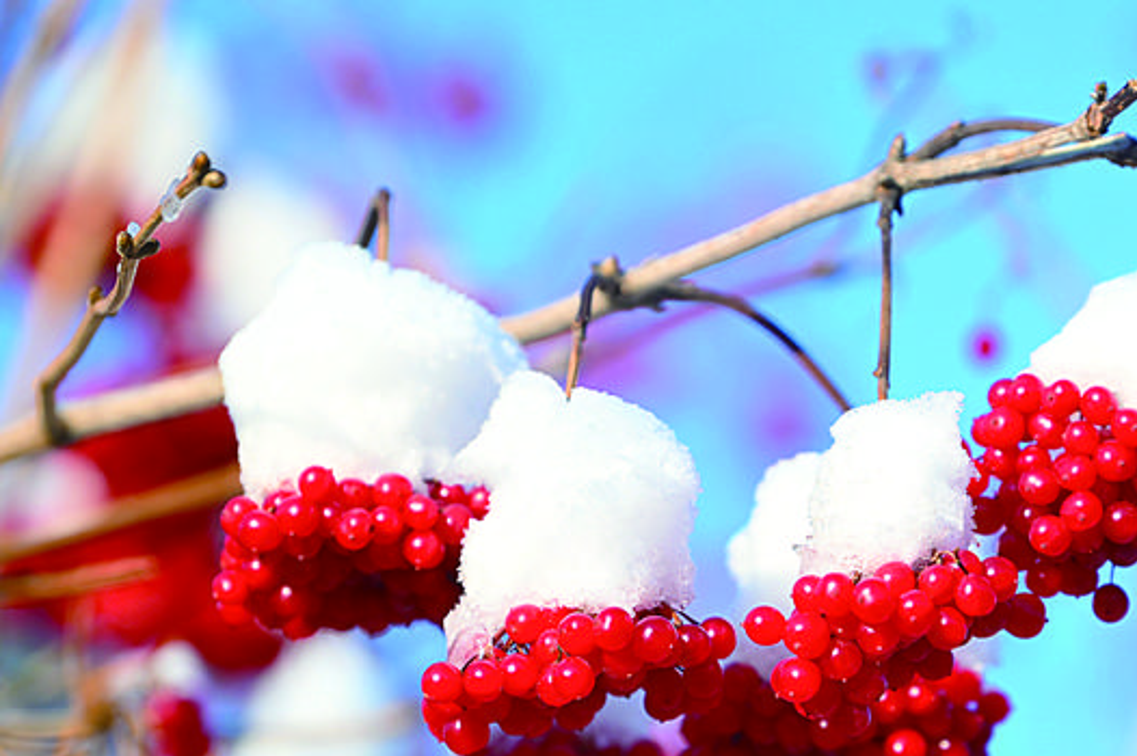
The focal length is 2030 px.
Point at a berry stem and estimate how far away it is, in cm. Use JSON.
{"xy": [757, 318], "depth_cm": 47.6}
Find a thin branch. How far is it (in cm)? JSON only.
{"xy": [870, 193], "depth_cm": 44.1}
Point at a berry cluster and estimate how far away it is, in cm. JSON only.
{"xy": [1133, 493], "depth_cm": 41.5}
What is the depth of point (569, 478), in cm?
40.1
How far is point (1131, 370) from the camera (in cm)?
41.9
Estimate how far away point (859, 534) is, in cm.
39.7
